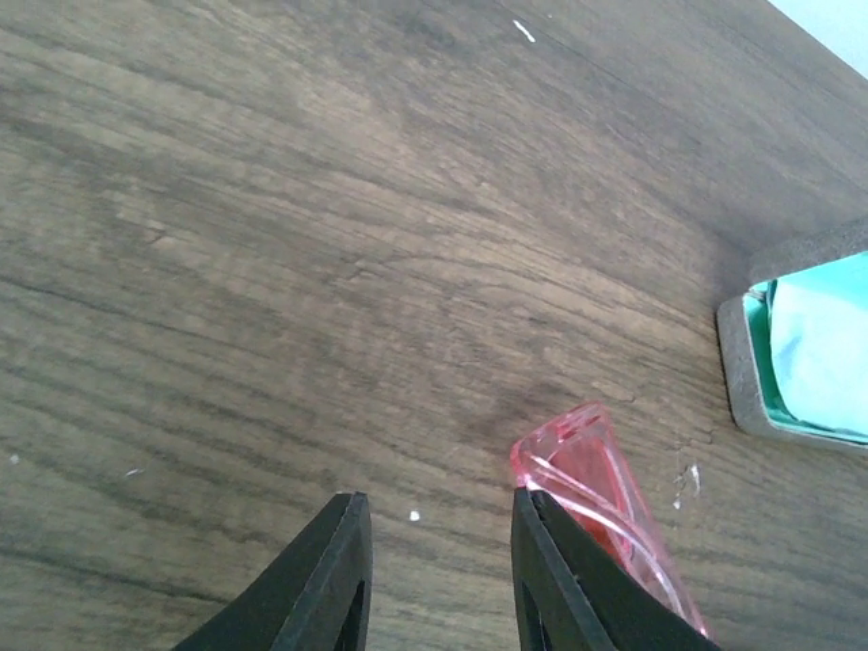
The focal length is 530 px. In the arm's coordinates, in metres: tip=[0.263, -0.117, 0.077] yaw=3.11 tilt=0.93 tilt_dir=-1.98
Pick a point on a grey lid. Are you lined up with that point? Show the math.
Grey lid: at (806, 251)
Spot straight below the gripper: (338, 538)
Error right in the picture: about 0.183 m
Error up in the picture: about 0.113 m
Picture right, in the arm's axes = (cos(yaw), sin(yaw)) = (cos(3.11), sin(3.11)) = (-1.000, 0.032)
Picture up, in the arm's axes = (-sin(yaw), cos(yaw)) = (-0.032, -1.000)
Move = error right * picture right + error up * picture up = 0.183 * (-1.000, 0.032) + 0.113 * (-0.032, -1.000) = (-0.187, -0.107) m
Goal = tip + move = (0.263, -0.117) + (-0.187, -0.107) = (0.076, -0.224) m
Length of the move = sqrt((-0.187)^2 + (-0.107)^2) = 0.215 m
Lined up (within 0.02 m)? 0.215 >= 0.02, so no
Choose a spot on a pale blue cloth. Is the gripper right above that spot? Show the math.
Pale blue cloth: at (818, 312)
Spot straight below the gripper: (338, 538)
Error right in the picture: about 0.225 m
Error up in the picture: about 0.102 m
Picture right, in the arm's axes = (cos(yaw), sin(yaw)) = (cos(3.11), sin(3.11)) = (-1.000, 0.032)
Picture up, in the arm's axes = (-sin(yaw), cos(yaw)) = (-0.032, -1.000)
Move = error right * picture right + error up * picture up = 0.225 * (-1.000, 0.032) + 0.102 * (-0.032, -1.000) = (-0.228, -0.095) m
Goal = tip + move = (0.263, -0.117) + (-0.228, -0.095) = (0.035, -0.212) m
Length of the move = sqrt((-0.228)^2 + (-0.095)^2) = 0.247 m
Lined up (within 0.02 m)? 0.247 >= 0.02, so no
